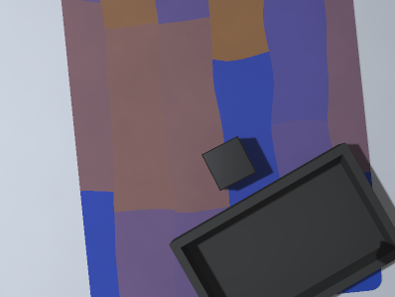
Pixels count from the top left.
**Find the distance between the tray at pixel (288, 247) and the camera.**
Looks like 44.4 centimeters.

**The cube at pixel (228, 163) — depth?**
Its depth is about 41.9 centimeters.

**From the viewpoint of this shot, is point (250, 106) under 20 centimeters away? Write 1 for yes and 0 for no.**
0

**If I'm looking through this camera, how far away is point (148, 147)?**
Around 46.3 centimeters.

**Tell me the distance from the viewpoint to point (106, 137).**
46.7 centimeters or so.

**What is the distance between the camera and point (11, 81)?**
Point (11, 81) sits about 47.9 centimeters away.

